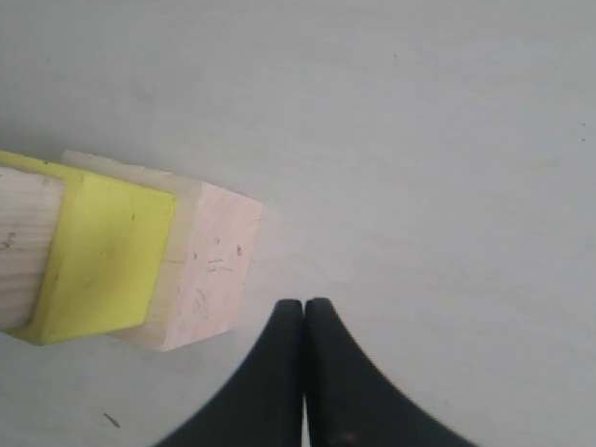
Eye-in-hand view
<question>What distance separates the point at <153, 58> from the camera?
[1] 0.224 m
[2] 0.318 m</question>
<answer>2</answer>
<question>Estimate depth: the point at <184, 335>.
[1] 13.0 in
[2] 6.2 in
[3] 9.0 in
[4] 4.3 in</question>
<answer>3</answer>
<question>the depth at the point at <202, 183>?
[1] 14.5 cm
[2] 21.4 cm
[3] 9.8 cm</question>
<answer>2</answer>
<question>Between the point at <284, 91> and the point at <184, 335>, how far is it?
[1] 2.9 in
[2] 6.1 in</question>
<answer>2</answer>
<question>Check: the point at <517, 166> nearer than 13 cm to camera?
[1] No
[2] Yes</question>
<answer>1</answer>
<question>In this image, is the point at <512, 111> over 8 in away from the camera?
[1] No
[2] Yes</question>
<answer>2</answer>
